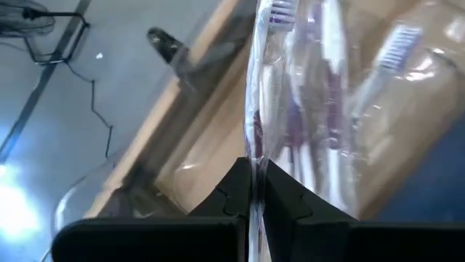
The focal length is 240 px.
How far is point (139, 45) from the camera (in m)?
1.268
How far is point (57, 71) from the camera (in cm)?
144.5
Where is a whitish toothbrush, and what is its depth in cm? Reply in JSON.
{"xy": [401, 42], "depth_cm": 16.6}
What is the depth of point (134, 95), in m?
1.266
